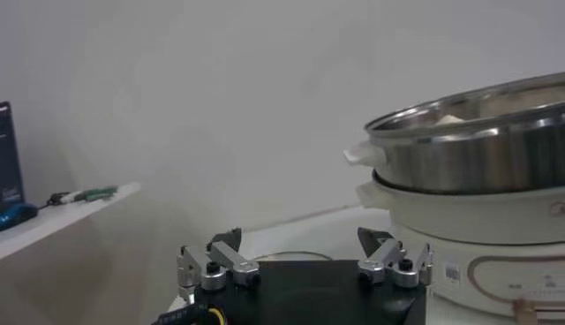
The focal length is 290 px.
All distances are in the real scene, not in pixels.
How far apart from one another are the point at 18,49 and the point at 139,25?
319 mm

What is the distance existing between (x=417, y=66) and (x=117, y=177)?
79.2 cm

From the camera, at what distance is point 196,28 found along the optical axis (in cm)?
67.5

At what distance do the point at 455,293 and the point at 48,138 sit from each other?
0.944 metres

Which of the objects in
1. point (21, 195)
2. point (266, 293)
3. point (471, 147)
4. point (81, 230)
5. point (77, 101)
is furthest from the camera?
point (81, 230)

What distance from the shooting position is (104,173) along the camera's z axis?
30.00 inches

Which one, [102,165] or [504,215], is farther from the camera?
[102,165]

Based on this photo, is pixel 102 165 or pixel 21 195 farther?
pixel 102 165

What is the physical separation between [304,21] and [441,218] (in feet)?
1.751

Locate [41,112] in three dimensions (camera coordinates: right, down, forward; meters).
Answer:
(-0.628, -0.136, 0.740)

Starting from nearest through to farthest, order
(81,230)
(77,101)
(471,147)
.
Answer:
(471,147)
(77,101)
(81,230)

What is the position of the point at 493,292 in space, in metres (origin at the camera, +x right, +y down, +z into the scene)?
(0.204, 0.125, 0.281)

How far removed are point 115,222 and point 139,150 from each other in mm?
217

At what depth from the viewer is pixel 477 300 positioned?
294 millimetres

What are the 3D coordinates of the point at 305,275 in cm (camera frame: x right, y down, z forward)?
(1.1, 6.2, 16.2)

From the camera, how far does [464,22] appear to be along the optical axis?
0.633 meters

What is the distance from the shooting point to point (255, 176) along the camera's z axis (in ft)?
2.416

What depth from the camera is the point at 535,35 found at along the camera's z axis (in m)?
0.631

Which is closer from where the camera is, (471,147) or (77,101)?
(471,147)

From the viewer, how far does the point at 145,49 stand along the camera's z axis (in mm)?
692

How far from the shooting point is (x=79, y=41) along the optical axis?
69.9cm

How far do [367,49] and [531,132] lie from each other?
481 mm

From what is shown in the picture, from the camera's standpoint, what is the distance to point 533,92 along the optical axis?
42.9cm
